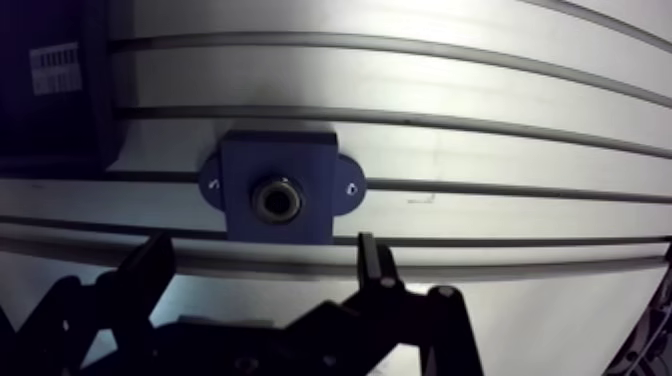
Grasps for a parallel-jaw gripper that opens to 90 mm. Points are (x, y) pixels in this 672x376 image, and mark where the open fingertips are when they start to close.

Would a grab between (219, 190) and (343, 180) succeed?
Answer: Yes

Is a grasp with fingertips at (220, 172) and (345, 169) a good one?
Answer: Yes

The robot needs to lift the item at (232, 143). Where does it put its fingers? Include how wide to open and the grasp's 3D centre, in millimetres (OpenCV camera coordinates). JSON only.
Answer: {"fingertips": [[217, 182], [344, 186]], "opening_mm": 90, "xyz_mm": [-36, -10, 265]}

